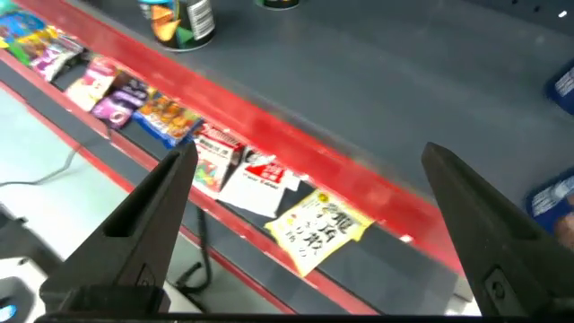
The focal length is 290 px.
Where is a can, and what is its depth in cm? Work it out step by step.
Location: (180, 18)
Edge pixels: (151, 26), (214, 26)
Apparent size = 214 − 151 = 63 px
Real size ≈ 5.8 cm
Depth = focal length × real size ÷ apparent size = 290 × 5.8 ÷ 63 = 26.7 cm
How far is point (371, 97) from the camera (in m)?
0.27
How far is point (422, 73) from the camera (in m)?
0.29
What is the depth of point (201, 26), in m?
0.28
